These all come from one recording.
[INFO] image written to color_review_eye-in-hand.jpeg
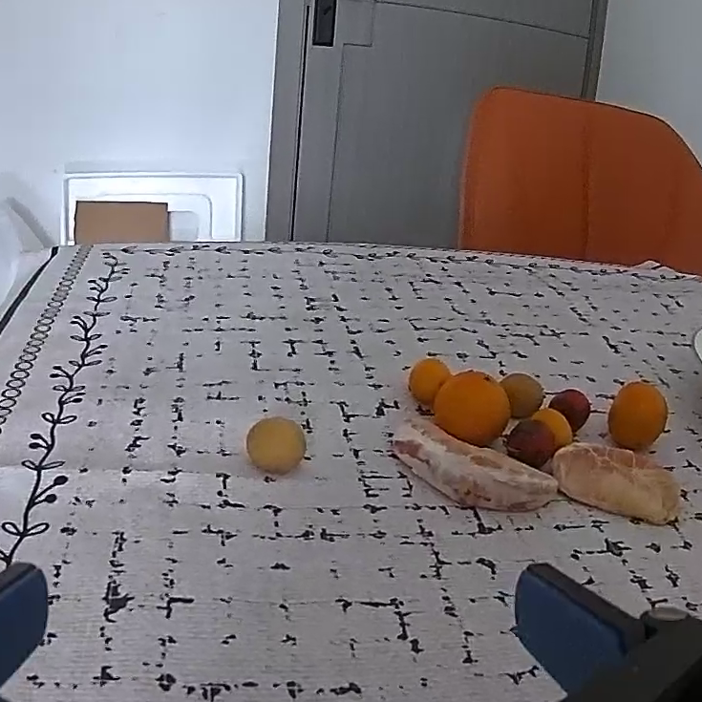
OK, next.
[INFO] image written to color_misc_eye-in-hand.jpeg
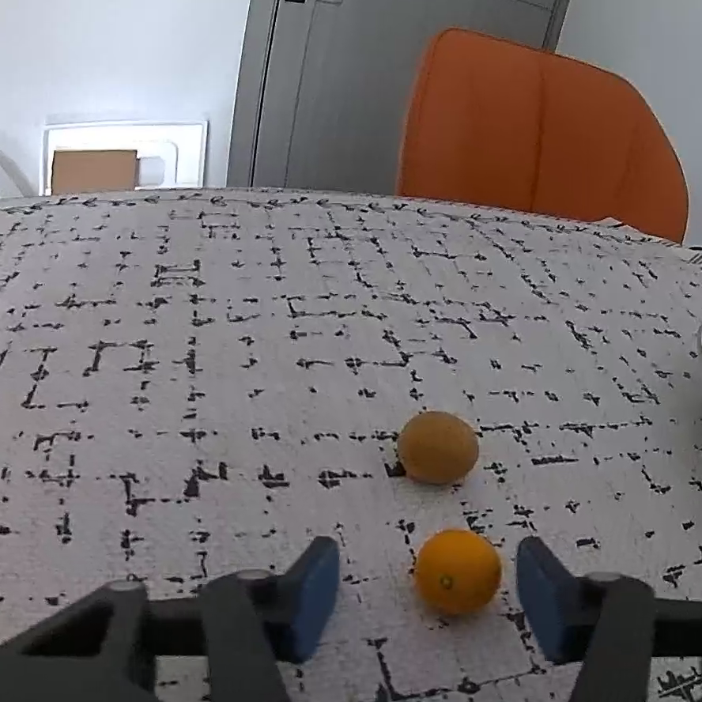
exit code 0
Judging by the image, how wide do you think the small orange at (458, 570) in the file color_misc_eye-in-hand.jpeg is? 0.025 m
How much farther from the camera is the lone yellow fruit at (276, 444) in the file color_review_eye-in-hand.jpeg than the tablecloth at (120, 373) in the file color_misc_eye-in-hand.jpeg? 0.122 m
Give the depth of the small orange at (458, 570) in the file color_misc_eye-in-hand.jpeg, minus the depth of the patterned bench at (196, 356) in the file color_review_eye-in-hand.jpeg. -0.279 m
